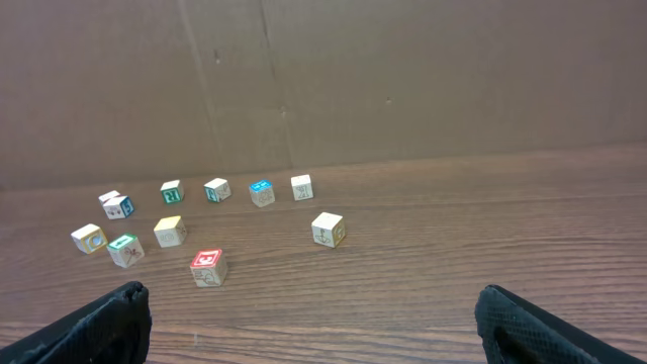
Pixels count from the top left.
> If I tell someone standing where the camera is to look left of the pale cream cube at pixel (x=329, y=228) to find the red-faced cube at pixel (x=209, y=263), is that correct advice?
yes
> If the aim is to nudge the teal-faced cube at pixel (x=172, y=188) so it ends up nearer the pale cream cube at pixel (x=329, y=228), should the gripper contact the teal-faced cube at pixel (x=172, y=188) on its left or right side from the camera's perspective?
left
